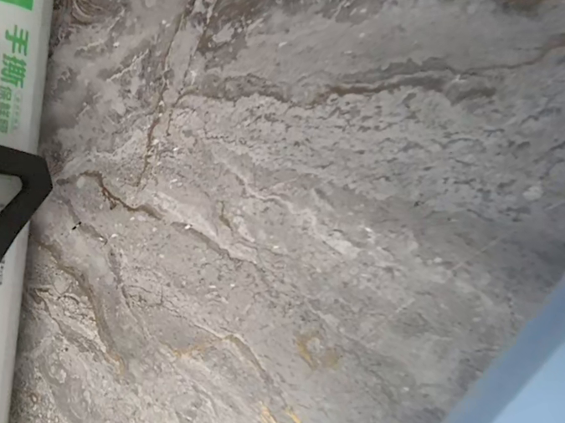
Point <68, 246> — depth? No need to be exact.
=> Roughly 10 in
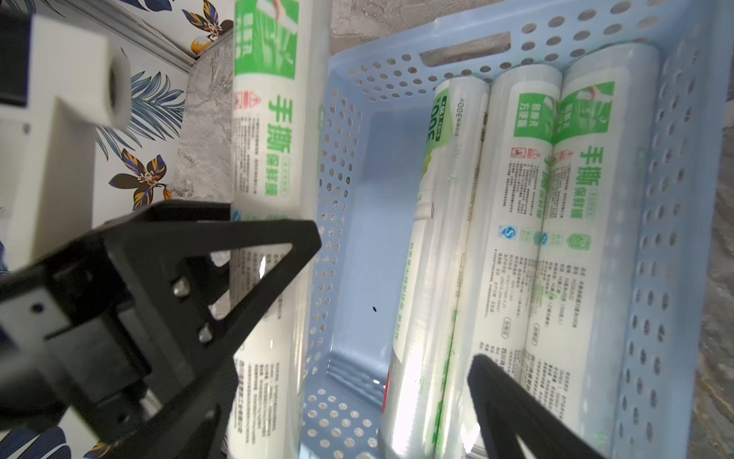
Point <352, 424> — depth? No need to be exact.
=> Roughly 10 in
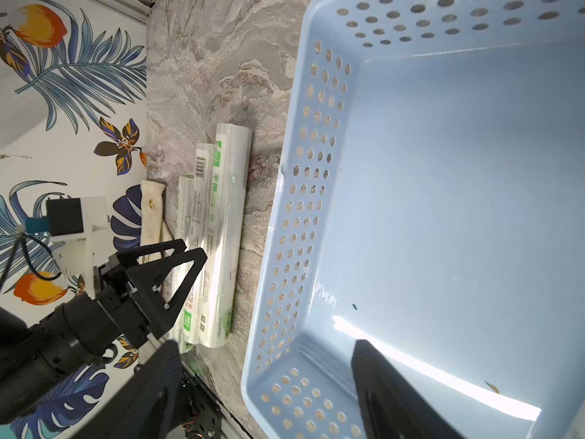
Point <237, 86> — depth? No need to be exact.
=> Roughly 14 in
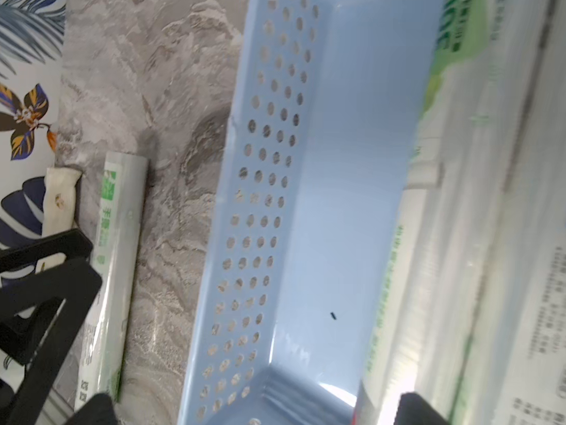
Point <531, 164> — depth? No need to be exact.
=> Roughly 6 in
